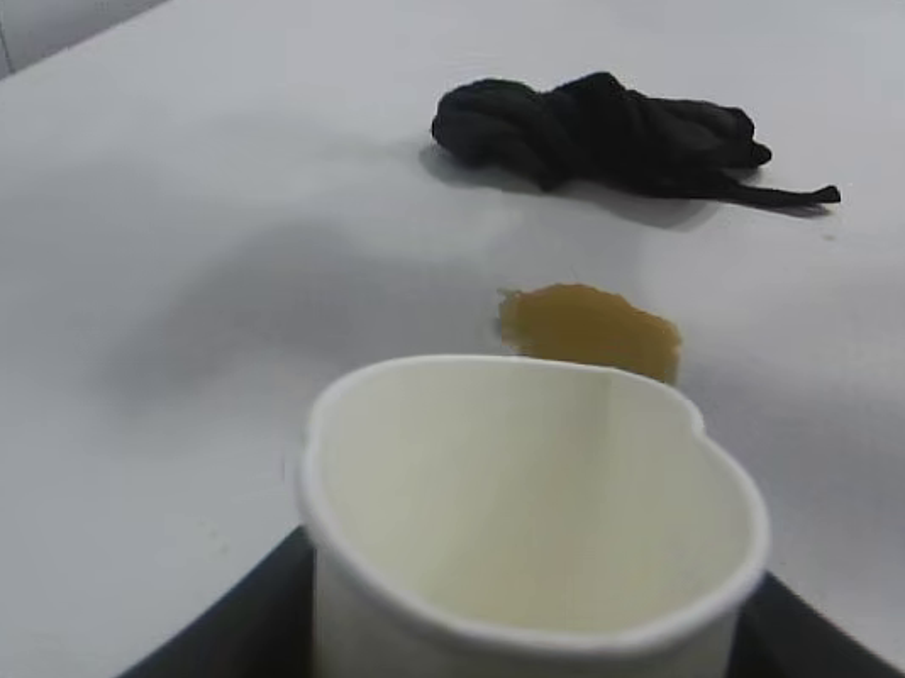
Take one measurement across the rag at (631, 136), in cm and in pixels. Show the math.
Real size ≈ 11.7 cm
Opposite edges: (433, 120), (766, 148)
Size in the image = √((766 - 433)² + (148 - 120)²) = 334 px
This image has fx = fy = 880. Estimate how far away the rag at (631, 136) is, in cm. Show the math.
Depth = focal length × real size / size in the image = 880 × 11.7 / 334 = 30.8 cm
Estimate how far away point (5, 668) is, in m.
0.161
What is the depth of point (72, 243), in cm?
27.3
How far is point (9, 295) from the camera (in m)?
0.250
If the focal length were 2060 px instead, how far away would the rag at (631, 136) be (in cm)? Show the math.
Depth = focal length × real size / size in the image = 2060 × 11.7 / 334 = 72.2 cm
